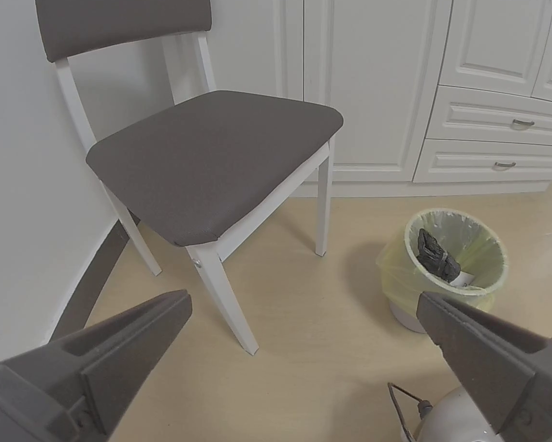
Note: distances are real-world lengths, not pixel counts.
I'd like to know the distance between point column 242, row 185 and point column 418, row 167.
73.0 centimetres
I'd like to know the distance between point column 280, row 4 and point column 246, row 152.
43.8 centimetres
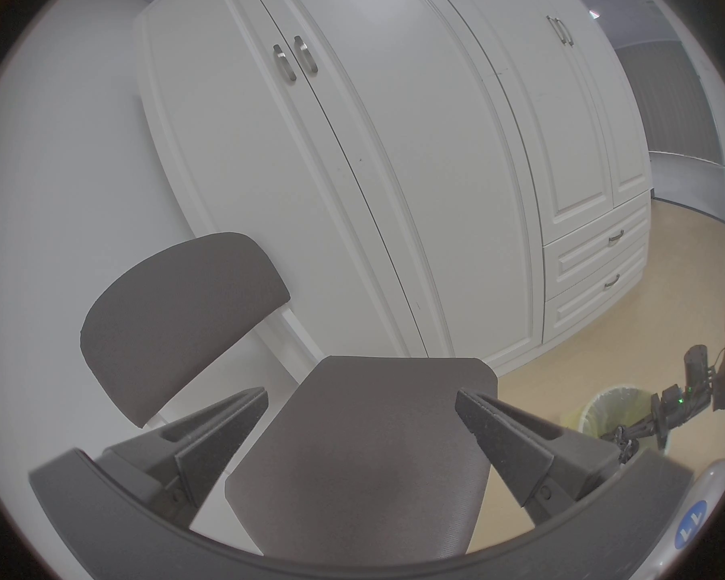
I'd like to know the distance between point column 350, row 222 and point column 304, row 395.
36.1 centimetres
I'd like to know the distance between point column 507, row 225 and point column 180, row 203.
77.5 centimetres
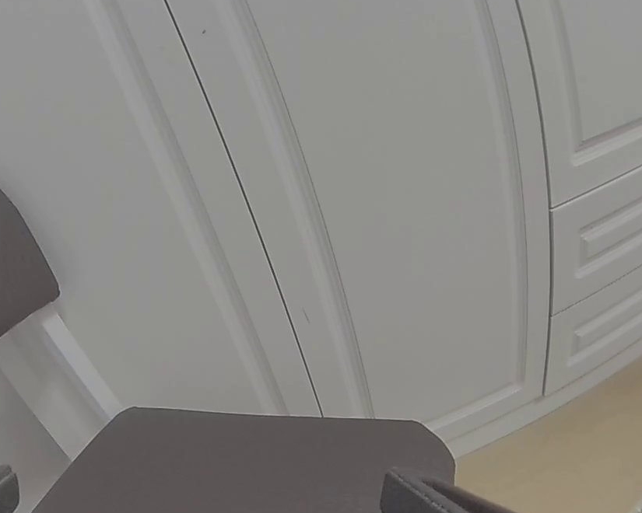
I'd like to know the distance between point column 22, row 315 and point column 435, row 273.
49.9 centimetres
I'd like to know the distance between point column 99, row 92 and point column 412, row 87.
33.8 centimetres
